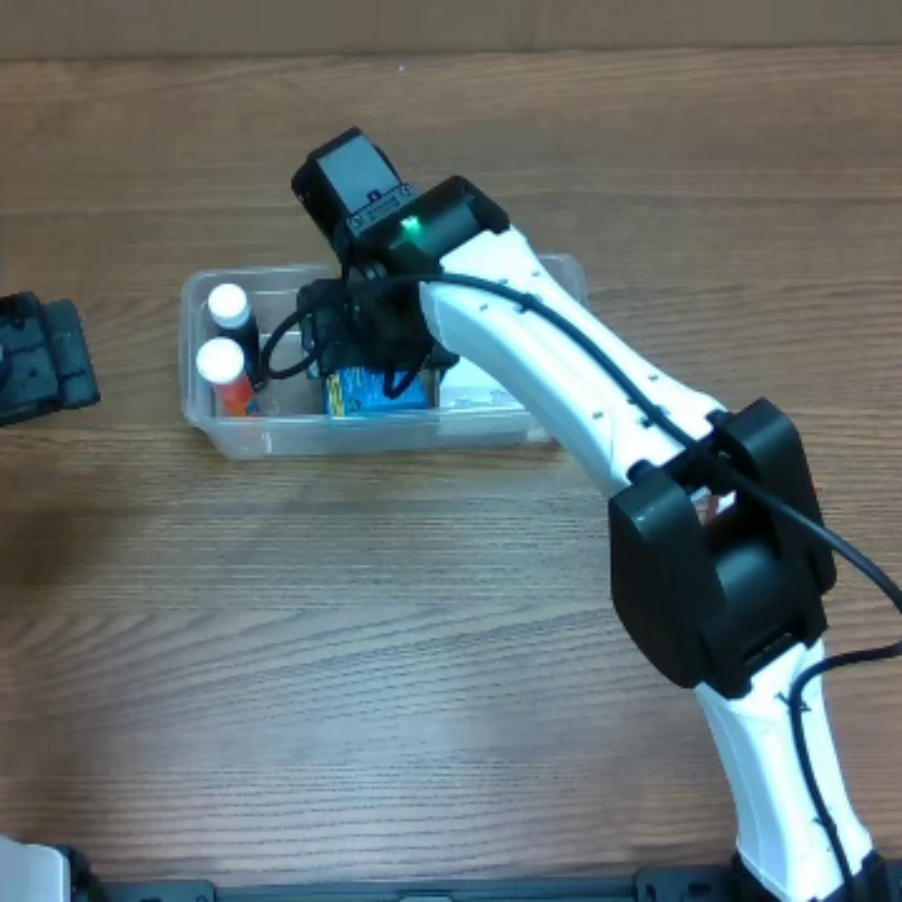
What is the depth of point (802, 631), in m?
0.567
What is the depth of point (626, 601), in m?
0.571
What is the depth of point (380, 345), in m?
0.784
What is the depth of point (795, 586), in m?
0.552
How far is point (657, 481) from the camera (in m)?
0.516
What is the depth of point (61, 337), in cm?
68.0
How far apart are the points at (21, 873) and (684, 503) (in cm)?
40.3
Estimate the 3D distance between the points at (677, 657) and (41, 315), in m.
0.397
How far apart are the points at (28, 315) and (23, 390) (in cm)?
4.5
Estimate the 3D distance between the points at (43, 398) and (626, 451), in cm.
32.9
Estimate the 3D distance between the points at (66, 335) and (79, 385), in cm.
3.2
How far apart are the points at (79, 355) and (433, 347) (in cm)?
26.1
